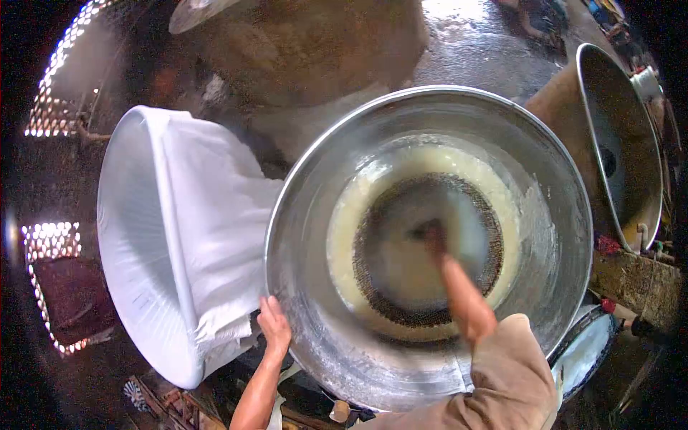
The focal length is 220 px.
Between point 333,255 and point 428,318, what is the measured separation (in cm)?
42.4

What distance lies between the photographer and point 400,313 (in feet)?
2.404

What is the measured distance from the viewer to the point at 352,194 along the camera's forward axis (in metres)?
0.792

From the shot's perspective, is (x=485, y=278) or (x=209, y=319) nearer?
(x=209, y=319)

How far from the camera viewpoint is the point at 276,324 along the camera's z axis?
40.4cm

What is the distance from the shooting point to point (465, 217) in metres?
0.703

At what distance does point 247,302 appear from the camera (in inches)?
17.46

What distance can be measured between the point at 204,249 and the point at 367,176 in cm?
57.9

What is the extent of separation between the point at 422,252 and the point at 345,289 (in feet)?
1.003

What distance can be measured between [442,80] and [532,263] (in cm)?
103.6

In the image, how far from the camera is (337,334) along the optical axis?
62.3 centimetres

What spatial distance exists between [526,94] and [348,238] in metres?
1.367

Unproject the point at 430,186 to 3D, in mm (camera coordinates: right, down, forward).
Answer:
(258, -101, 687)

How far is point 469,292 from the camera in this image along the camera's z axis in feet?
1.314

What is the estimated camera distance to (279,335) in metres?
0.401

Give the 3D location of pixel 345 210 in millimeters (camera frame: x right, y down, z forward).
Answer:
(-21, -23, 795)

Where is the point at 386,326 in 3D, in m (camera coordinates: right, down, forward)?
(0.124, 0.391, 0.717)

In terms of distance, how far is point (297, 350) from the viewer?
0.442 m

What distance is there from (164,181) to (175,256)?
5.34 inches
